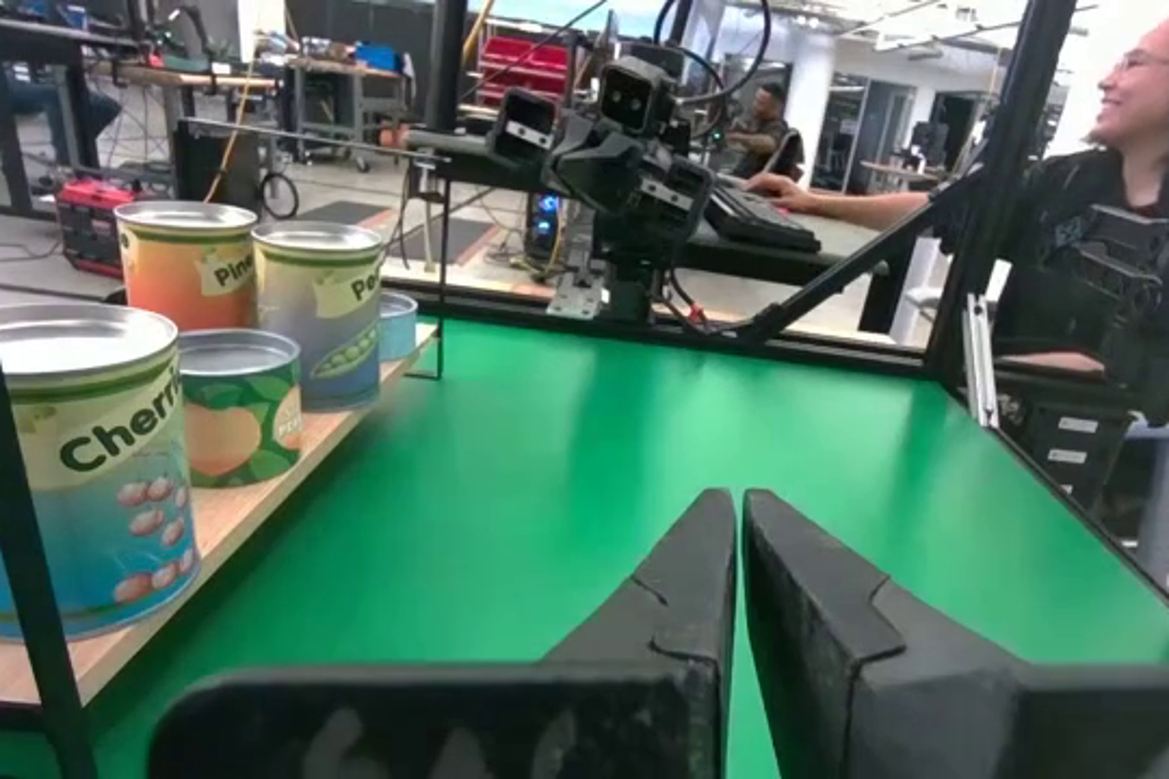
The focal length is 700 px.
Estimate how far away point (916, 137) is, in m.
3.88
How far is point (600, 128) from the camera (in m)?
0.55
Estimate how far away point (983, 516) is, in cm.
51.4
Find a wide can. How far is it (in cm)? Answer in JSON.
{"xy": [314, 256], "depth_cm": 37.3}
